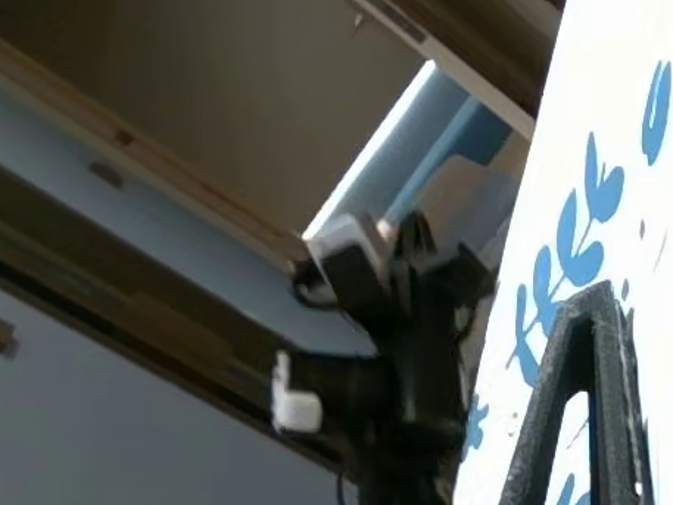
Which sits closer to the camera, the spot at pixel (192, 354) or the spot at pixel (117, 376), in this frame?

the spot at pixel (117, 376)

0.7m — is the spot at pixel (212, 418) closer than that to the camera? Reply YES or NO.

NO

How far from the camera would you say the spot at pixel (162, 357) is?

1.63m

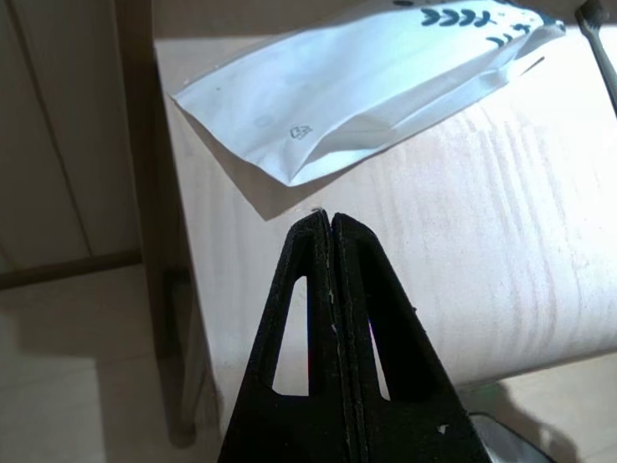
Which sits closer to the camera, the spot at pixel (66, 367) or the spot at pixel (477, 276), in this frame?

the spot at pixel (477, 276)

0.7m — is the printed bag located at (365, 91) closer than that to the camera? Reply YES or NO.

YES

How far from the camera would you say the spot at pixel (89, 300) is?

1.08m

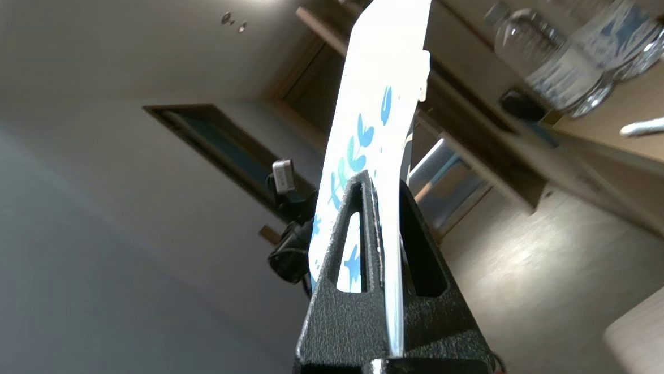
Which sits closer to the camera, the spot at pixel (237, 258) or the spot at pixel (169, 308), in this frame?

the spot at pixel (169, 308)

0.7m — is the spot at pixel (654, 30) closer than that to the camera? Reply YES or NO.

YES

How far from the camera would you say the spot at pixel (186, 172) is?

1.43m

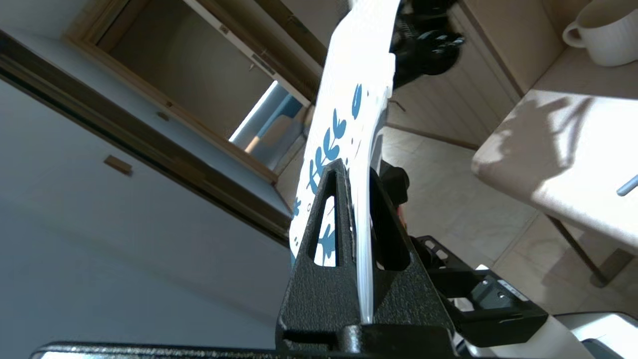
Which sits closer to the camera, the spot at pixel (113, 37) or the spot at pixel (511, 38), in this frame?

the spot at pixel (511, 38)

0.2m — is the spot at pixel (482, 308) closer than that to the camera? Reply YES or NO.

NO

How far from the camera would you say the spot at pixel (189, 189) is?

1.47m

